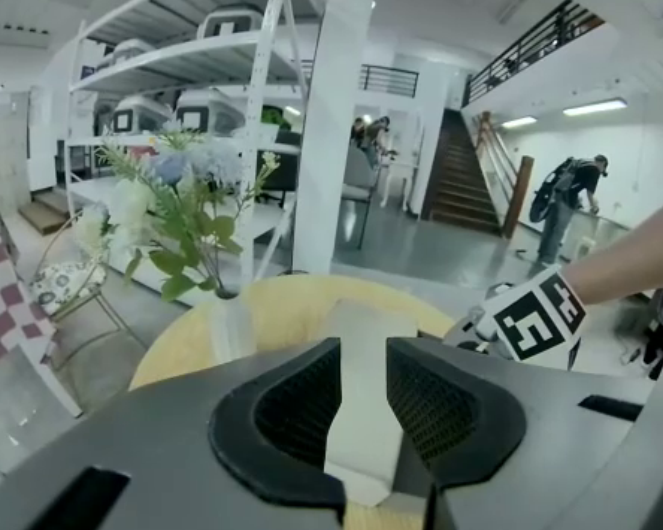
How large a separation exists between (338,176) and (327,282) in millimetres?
920

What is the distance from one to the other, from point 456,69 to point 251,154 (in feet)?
22.892

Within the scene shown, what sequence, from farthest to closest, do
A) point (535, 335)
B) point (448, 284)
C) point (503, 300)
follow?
point (448, 284) → point (503, 300) → point (535, 335)

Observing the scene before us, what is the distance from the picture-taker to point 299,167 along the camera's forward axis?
1.200m

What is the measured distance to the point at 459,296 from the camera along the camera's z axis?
4.739ft

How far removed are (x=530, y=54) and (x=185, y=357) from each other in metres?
5.358

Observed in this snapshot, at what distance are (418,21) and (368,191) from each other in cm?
615.5

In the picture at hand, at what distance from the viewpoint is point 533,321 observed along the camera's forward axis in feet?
0.497

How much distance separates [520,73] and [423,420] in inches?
191.22

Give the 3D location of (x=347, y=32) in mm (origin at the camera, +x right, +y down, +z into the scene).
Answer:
(48, -1227, 821)

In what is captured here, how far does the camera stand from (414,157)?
3.138m

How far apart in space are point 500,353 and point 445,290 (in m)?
1.452

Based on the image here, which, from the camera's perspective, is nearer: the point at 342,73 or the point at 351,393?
the point at 351,393

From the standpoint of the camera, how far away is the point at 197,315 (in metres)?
0.415

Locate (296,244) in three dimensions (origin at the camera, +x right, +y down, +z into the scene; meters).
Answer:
(-0.220, -0.127, 1.403)

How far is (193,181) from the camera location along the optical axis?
0.611 feet

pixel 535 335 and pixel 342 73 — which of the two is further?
pixel 342 73

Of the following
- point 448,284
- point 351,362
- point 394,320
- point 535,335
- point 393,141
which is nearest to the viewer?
point 535,335

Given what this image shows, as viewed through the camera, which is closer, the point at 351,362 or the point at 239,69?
the point at 351,362

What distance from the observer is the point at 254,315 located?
1.470ft

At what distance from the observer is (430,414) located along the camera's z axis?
74 millimetres

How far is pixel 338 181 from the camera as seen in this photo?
1.314m

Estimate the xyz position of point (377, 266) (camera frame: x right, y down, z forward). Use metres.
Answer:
(0.339, 0.015, 1.672)
